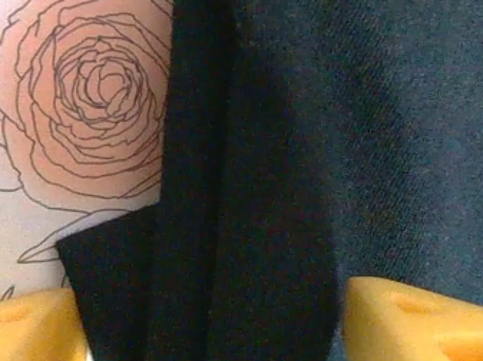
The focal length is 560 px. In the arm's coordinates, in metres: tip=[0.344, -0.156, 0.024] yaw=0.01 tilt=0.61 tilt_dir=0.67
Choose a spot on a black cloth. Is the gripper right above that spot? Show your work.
Black cloth: at (412, 98)
Spot straight below the gripper: (211, 303)
Gap right in the image ≈ 0.041 m
Gap up in the image ≈ 0.033 m
Image right, in the arm's axes = (cos(yaw), sin(yaw)) = (cos(0.01), sin(0.01)) = (1.000, 0.010)
Image up, in the arm's axes = (-sin(yaw), cos(yaw)) = (-0.010, 1.000)
Move = gap right * image right + gap up * image up = 0.041 * (1.000, 0.010) + 0.033 * (-0.010, 1.000) = (0.041, 0.033) m
Target = tip + move = (0.344, -0.156) + (0.041, 0.033) = (0.385, -0.123) m
Distance to move = sqrt(0.041^2 + 0.033^2) = 0.053 m
Lined up (within 0.02 m)? 0.053 >= 0.02, so no
